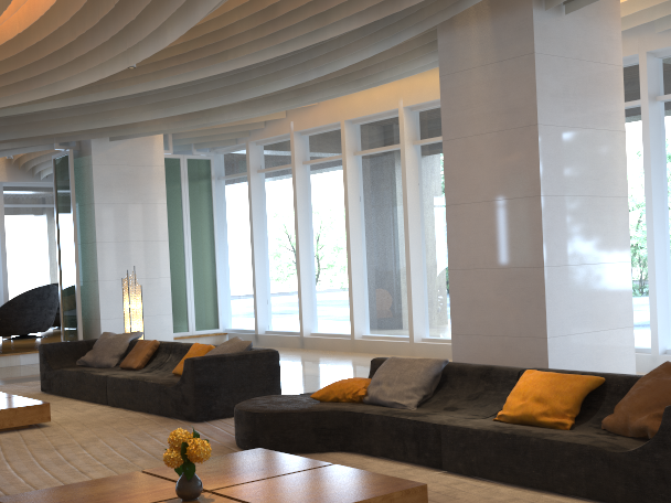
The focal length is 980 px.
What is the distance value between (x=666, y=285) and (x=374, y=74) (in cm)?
421

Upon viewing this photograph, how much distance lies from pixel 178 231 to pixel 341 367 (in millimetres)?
5908

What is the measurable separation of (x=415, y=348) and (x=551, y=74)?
590 centimetres

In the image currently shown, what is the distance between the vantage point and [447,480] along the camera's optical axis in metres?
5.90

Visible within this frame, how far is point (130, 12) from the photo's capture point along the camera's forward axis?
9.23 metres

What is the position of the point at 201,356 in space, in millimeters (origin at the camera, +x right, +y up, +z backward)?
(-1182, -940, -8856)

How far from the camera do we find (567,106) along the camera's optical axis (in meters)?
8.70

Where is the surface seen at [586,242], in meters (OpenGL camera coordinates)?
(2.30, 0.09, -8.79)

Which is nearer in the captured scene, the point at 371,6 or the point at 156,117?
the point at 371,6

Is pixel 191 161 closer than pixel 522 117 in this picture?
No

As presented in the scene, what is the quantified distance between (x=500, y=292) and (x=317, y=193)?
24.0 ft

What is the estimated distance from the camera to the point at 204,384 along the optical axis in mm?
8778

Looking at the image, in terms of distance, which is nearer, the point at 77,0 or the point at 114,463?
the point at 114,463

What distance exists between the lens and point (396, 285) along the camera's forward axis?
1429 centimetres

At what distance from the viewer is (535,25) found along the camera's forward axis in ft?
27.8

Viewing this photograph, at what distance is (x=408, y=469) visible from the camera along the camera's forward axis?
20.6ft

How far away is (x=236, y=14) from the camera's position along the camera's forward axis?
9.99 m

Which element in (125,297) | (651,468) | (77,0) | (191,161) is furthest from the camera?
(191,161)

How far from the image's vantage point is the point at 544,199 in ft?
27.8

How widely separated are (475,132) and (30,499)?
539cm

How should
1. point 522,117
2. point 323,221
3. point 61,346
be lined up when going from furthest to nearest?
point 323,221 → point 61,346 → point 522,117

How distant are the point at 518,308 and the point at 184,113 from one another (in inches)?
262

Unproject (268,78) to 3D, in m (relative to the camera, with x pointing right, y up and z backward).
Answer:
(-0.80, 2.09, -12.09)
